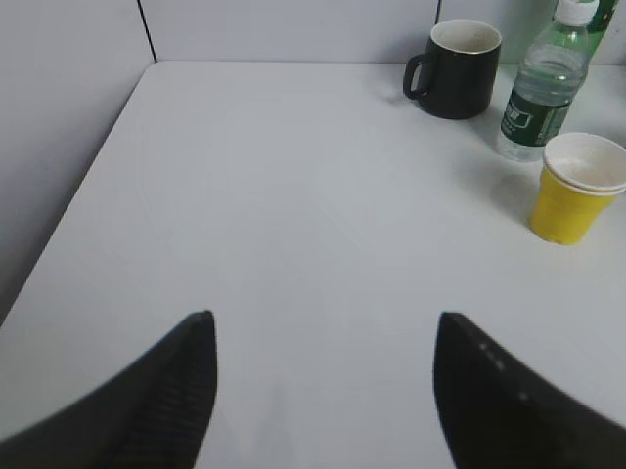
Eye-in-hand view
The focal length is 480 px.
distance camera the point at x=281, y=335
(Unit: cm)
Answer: 38.5 cm
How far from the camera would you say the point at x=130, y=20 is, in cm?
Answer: 62.6 cm
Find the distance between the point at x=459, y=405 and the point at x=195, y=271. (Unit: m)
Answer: 0.357 m
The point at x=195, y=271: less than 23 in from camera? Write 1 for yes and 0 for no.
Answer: 1
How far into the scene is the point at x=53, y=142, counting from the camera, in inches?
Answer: 21.5 in
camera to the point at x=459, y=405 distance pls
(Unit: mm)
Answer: 101 mm
